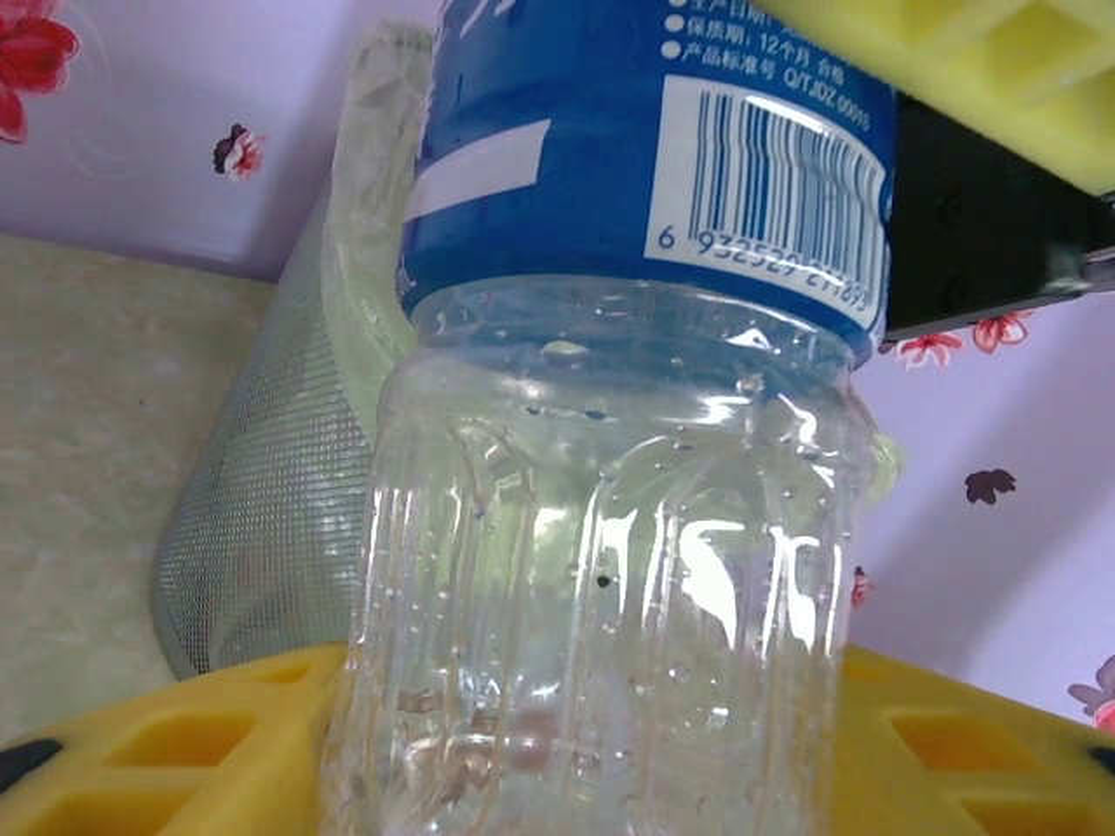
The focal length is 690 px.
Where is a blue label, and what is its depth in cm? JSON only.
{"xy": [668, 140], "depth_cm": 6.7}
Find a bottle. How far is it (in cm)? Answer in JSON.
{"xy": [621, 474], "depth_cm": 7.3}
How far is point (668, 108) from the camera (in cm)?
6.7
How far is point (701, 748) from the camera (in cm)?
7.0
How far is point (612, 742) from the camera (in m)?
0.069
